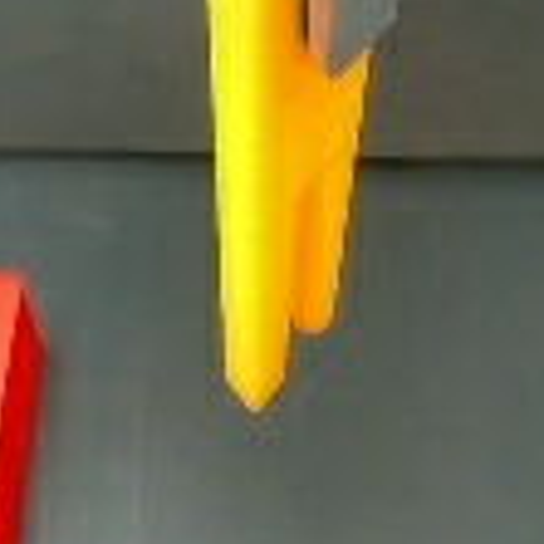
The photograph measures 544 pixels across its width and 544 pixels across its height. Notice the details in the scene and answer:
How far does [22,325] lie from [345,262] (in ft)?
0.501

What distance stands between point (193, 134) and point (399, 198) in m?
0.107

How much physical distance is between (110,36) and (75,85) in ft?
0.083

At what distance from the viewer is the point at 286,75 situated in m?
0.156

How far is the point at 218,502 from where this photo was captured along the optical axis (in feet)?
1.080

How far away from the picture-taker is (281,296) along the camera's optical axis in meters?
0.213

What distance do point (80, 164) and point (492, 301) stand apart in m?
0.209

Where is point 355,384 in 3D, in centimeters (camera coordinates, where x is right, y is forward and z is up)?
(3.7, 35.1, -3.7)

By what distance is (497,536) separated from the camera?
1.084ft

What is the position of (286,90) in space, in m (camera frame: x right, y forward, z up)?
(0.003, 0.159, 0.029)

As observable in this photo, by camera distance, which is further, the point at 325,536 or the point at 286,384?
the point at 286,384

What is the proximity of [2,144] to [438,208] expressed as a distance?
22.0cm

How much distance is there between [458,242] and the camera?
1.250 ft

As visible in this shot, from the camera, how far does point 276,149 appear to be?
17.0 centimetres

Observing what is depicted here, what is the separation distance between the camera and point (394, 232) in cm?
38.2

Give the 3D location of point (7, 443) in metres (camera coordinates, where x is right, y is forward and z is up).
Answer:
(-0.100, 0.296, -0.048)

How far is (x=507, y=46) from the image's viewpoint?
14.78 inches

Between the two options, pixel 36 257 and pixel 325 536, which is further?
pixel 36 257

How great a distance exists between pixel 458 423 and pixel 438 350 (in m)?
0.027

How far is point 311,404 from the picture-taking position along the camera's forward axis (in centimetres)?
34.7
